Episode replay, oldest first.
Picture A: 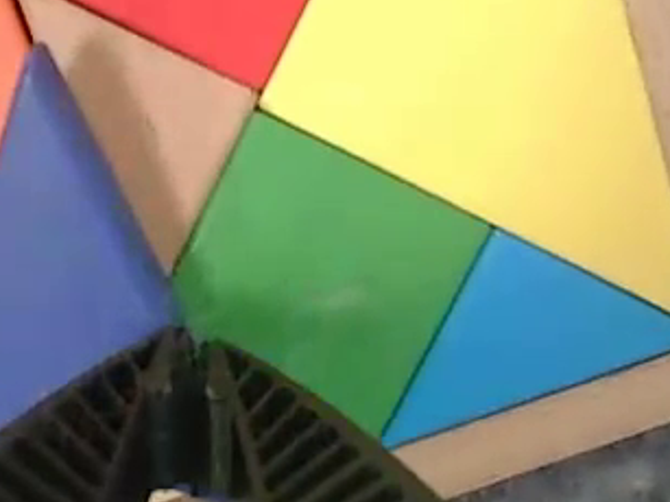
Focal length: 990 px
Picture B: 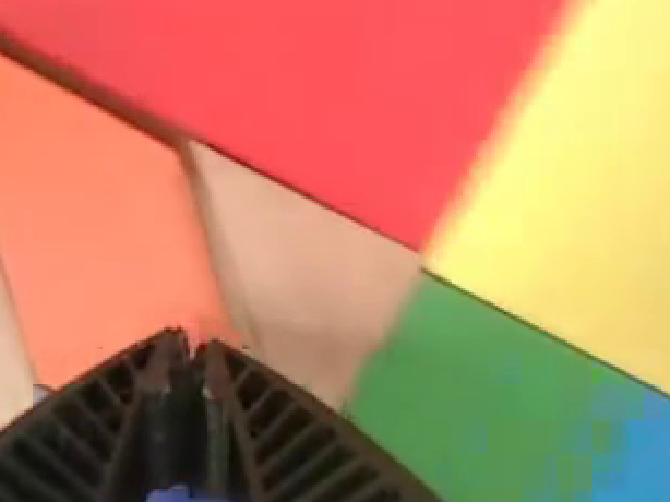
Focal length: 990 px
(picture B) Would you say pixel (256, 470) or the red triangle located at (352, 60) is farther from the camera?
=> the red triangle located at (352, 60)
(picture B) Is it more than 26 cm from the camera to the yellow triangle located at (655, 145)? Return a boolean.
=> false
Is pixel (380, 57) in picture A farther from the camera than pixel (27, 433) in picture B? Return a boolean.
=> true
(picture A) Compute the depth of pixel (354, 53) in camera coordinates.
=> approx. 13.0 cm
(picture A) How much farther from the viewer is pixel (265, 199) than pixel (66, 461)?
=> approx. 3.1 cm
